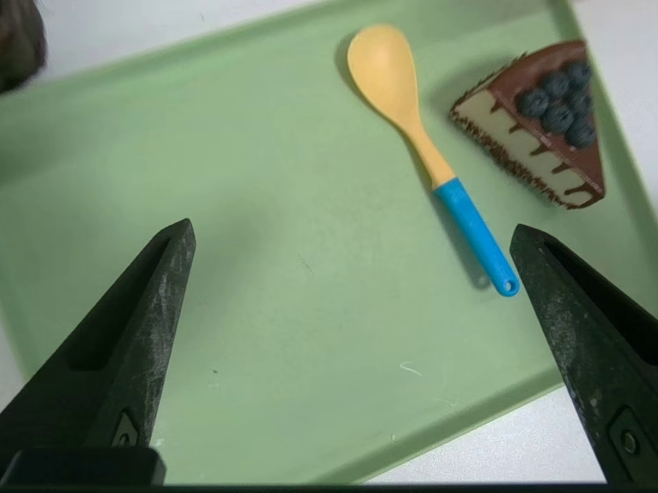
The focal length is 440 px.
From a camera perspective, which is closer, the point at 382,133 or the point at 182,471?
the point at 182,471

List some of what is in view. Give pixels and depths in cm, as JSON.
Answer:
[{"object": "tray", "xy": [86, 206], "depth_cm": 24.3}, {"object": "spoon", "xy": [428, 150], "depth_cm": 26.8}]

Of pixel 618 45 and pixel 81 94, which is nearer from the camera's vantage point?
pixel 81 94

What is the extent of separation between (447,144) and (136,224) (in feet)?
0.635

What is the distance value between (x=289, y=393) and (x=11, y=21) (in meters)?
0.213

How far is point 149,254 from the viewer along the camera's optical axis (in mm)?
101

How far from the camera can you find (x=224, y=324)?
250 mm

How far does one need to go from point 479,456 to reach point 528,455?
0.106 feet

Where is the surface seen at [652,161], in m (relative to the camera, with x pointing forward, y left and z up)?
(0.304, -0.220, 0.058)

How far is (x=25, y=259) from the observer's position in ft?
0.773

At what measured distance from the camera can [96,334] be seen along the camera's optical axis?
3.13 inches

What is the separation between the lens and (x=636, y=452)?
3.01 inches

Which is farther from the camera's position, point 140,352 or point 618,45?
point 618,45

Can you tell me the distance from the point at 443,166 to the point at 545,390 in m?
0.152

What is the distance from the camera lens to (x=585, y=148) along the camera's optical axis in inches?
9.72

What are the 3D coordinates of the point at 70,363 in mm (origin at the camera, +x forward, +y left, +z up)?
(73, 44, -20)

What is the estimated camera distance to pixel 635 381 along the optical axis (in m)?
0.075

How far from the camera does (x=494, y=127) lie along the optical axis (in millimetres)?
258
